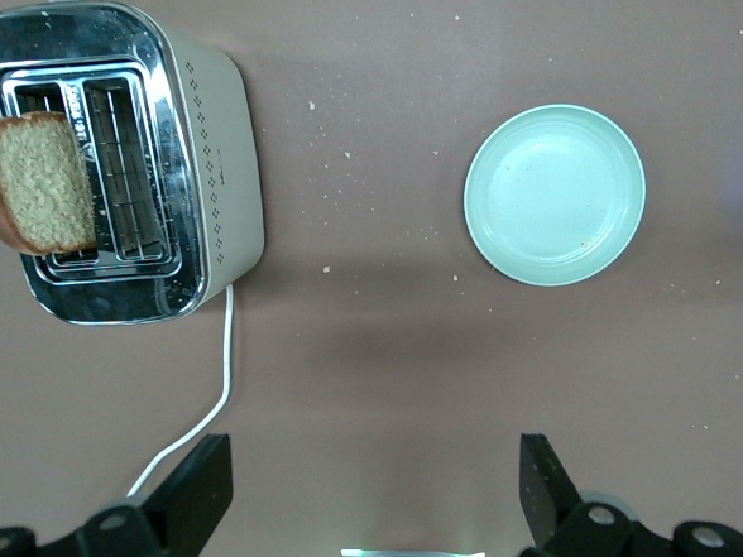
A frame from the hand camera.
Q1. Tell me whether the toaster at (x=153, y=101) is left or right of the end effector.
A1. Left

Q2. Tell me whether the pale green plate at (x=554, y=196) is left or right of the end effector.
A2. Right

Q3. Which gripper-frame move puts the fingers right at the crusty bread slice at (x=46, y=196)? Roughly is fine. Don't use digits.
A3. Left twenty-six centimetres, up nine centimetres, forward twenty-one centimetres

